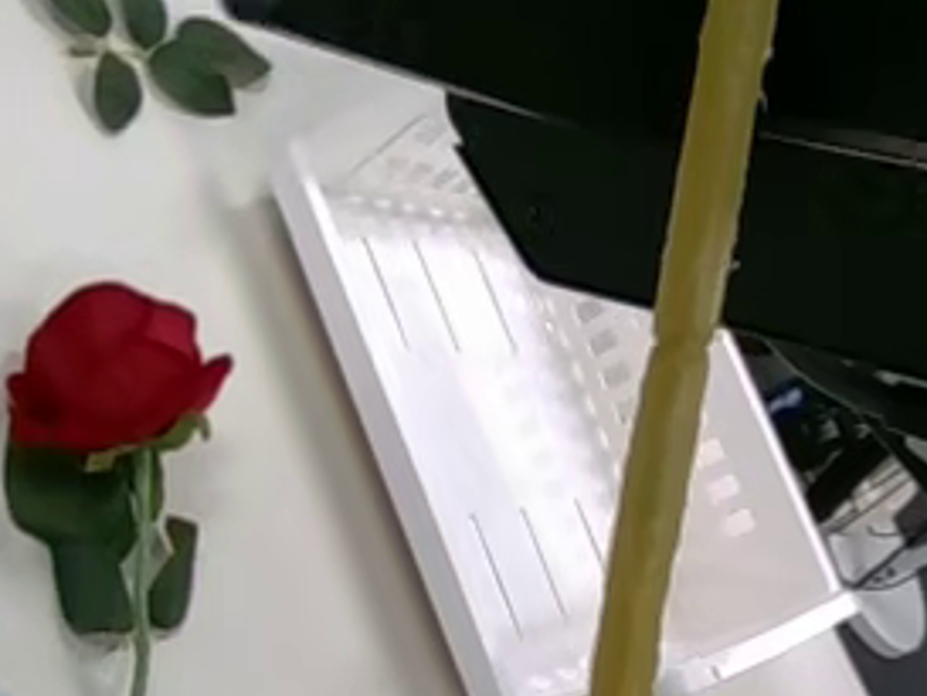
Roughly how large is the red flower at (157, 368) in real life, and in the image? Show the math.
Actual span: about 7.7 cm
Edge pixels: (25, 368), (229, 368)
Span in pixels = 229 - 25 = 204 px
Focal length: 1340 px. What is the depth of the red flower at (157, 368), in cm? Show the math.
Depth = focal length * actual span / span in pixels = 1340 * 7.7 / 204 = 50.6 cm
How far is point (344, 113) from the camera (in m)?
0.71
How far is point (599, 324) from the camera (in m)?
0.91
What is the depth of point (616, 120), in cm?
10.8
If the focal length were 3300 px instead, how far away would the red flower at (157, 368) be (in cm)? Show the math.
Depth = focal length * actual span / span in pixels = 3300 * 7.7 / 204 = 124.6 cm
